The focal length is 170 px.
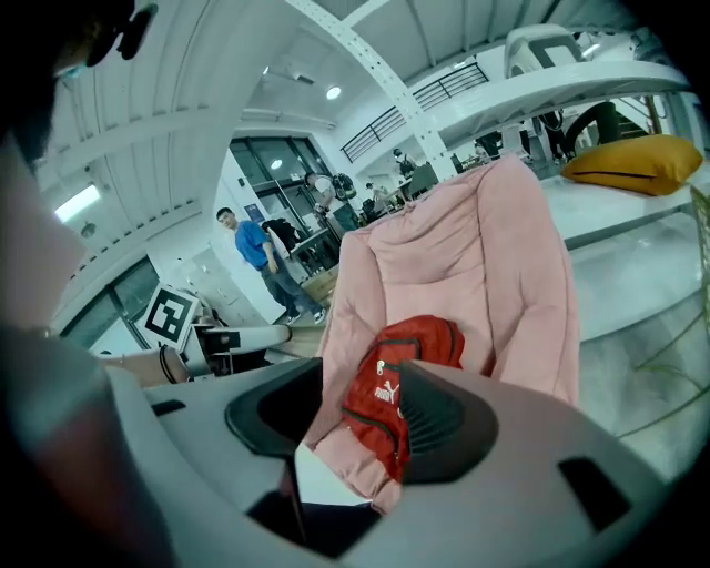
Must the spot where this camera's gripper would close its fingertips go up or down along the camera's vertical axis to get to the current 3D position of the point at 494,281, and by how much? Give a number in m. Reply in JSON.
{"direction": "up", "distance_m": 0.047}

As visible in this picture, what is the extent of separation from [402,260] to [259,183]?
14.553ft

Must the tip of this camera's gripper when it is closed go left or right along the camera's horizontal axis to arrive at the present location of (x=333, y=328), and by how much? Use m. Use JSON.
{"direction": "left", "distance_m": 0.085}

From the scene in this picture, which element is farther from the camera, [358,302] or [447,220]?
[358,302]

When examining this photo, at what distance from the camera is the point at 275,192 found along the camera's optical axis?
3.682 meters

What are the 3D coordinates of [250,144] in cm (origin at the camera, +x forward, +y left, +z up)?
(321.3, 291.3, 353.2)

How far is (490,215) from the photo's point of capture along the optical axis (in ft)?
0.932

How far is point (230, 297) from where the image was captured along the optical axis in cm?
208.5

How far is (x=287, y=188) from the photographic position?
12.984 ft

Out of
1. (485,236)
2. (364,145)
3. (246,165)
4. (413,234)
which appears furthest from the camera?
(364,145)

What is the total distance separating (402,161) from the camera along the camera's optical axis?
347.0 cm

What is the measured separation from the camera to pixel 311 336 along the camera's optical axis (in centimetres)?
175.2

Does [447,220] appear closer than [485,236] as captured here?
No

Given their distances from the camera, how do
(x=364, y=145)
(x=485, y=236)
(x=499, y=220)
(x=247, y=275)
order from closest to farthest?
(x=499, y=220)
(x=485, y=236)
(x=247, y=275)
(x=364, y=145)

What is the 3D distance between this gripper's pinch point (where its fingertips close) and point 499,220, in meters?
0.361

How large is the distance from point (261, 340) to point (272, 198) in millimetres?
4483

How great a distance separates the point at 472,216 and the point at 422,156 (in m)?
5.570

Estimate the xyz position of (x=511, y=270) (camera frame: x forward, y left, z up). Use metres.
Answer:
(0.237, -0.270, 0.015)

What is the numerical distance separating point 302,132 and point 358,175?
2.482 m

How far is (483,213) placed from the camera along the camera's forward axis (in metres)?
0.306

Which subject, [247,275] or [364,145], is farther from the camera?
[364,145]

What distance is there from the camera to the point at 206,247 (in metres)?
1.957

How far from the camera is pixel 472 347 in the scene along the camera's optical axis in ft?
1.095

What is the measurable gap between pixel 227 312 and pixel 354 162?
6105mm

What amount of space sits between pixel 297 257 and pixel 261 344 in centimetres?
276.5

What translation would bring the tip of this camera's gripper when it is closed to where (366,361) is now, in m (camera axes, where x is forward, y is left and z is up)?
(0.349, -0.025, -0.188)

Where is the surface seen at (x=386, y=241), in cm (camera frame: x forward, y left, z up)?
(49.9, -8.0, 11.4)
